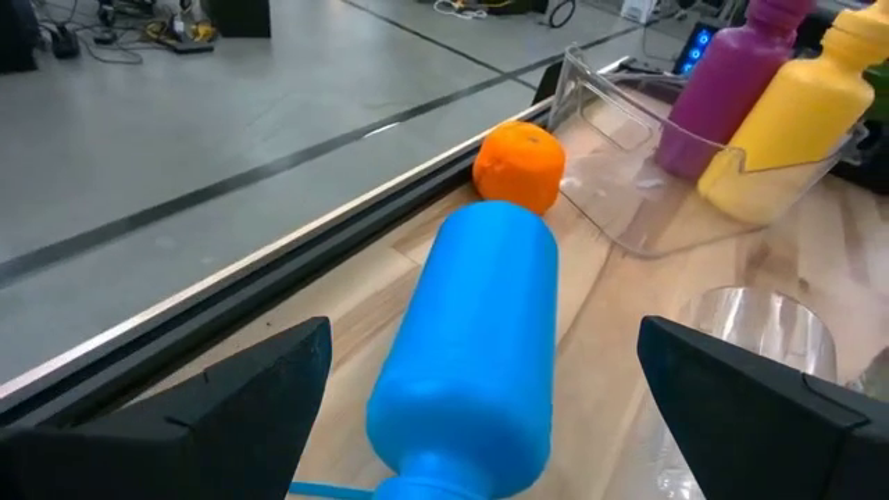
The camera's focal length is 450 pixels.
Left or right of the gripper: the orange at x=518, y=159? right
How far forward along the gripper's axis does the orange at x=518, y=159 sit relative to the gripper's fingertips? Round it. 10 inches
